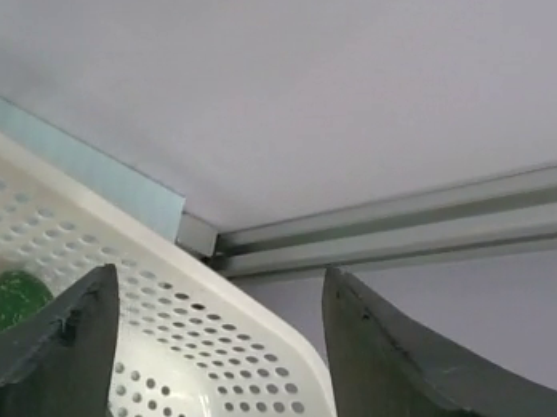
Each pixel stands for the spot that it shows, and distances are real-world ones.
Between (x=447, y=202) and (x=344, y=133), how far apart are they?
0.08m

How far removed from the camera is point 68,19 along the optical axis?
26.3 centimetres

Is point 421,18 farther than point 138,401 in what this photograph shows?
No

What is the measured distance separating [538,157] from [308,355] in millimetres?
154

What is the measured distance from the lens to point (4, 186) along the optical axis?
0.817ft

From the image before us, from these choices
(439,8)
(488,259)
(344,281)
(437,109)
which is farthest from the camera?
(488,259)

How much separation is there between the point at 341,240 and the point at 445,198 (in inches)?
2.70

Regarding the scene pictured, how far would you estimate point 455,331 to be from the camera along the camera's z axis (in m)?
0.34

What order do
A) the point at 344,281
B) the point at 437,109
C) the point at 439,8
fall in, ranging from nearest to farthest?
the point at 344,281
the point at 439,8
the point at 437,109

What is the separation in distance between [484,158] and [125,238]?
183 millimetres

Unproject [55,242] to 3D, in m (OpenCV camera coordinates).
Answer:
(-0.104, 0.015, 0.282)

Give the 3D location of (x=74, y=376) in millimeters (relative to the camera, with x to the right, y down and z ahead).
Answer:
(-32, 26, 95)

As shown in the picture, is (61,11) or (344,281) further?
(61,11)

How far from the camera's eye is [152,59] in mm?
281

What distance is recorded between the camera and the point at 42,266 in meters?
0.30

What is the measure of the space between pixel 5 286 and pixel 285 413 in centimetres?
17.1

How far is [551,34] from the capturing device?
9.43 inches

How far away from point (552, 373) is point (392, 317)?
0.761ft

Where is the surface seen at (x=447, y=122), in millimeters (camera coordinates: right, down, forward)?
(78, -41, 298)

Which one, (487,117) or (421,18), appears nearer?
(421,18)

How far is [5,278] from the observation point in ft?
0.96

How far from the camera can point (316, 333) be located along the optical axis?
1.312ft

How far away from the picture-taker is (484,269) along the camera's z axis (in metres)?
0.35
